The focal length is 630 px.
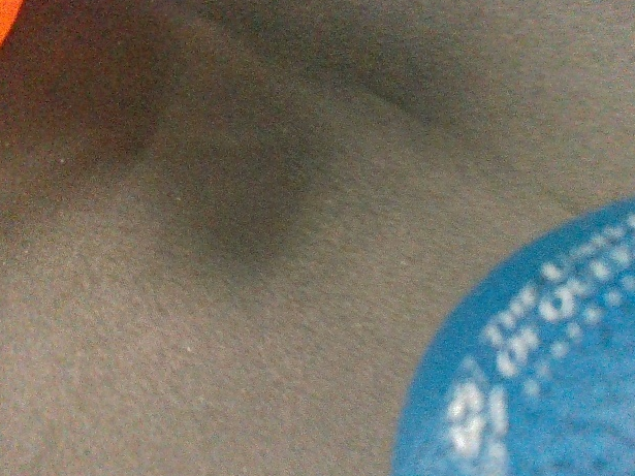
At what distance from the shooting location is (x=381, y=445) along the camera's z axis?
7.19 inches

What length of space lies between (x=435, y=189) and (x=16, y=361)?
13.2cm

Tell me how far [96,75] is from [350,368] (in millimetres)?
113

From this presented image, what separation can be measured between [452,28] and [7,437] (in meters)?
0.176

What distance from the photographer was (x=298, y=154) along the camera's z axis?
0.599ft

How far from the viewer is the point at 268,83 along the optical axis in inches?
7.19

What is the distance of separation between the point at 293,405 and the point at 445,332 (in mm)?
49

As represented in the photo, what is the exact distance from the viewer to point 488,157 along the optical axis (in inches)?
7.11

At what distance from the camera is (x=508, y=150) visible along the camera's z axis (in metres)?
0.180

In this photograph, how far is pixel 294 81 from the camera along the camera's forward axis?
7.17 inches

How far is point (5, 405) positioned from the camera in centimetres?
18.6

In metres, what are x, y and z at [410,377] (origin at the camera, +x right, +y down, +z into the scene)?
(0.027, 0.040, 0.182)

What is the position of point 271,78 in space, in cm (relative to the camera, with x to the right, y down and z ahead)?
(-1.3, -4.6, 18.2)

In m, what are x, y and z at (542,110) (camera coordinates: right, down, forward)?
(0.064, -0.036, 0.180)

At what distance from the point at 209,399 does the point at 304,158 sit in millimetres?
76

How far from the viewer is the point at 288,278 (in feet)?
0.600

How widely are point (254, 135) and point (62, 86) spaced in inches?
2.28

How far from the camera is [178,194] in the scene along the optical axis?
0.184 meters
